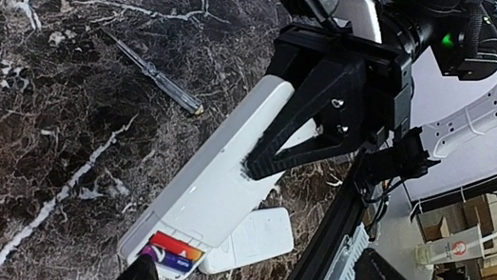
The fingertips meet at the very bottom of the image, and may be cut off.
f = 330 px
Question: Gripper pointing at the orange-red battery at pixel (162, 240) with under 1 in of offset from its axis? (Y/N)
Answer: N

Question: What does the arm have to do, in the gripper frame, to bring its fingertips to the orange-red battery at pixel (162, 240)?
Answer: left by 2.0 in, down by 1.9 in and forward by 2.1 in

